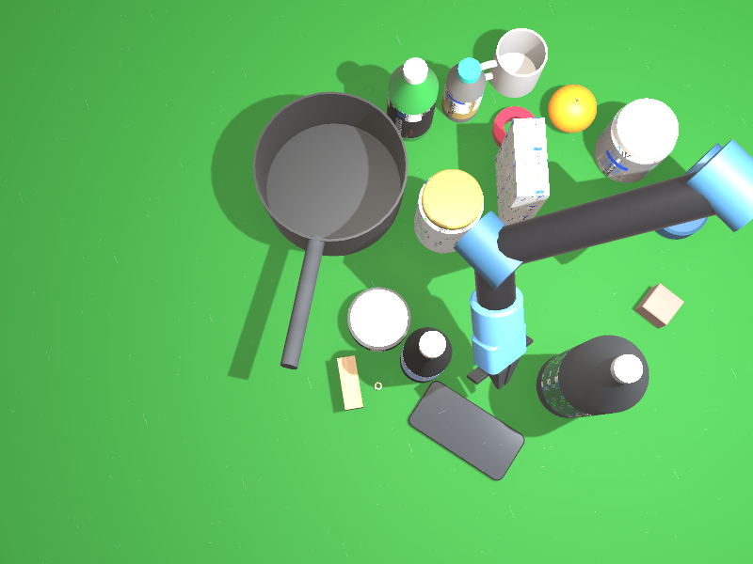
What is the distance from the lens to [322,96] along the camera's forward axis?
4.181 feet

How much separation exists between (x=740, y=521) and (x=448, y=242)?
1.765ft

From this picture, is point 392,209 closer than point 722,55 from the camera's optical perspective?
Yes

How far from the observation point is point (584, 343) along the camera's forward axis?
1.099 metres

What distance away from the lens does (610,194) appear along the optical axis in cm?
136.7

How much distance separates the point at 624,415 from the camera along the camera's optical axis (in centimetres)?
131.7

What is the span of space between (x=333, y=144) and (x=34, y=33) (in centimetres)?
46.3

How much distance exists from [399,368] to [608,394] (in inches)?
13.66

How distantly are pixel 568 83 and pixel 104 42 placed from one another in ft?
2.195

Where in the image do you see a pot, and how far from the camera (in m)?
[328, 185], 1.362 m

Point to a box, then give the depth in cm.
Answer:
[522, 170], 119.3 cm

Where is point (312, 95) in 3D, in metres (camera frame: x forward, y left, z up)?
(1.268, 0.084, 0.244)

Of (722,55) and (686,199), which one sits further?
(722,55)

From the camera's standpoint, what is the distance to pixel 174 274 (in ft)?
4.409

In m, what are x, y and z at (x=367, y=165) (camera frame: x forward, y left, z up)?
(1.367, 0.013, 0.163)

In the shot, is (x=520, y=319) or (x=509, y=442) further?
(x=509, y=442)

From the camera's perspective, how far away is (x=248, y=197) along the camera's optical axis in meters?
1.363

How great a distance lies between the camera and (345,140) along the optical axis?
1.373 metres

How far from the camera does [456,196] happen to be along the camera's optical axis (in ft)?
3.966
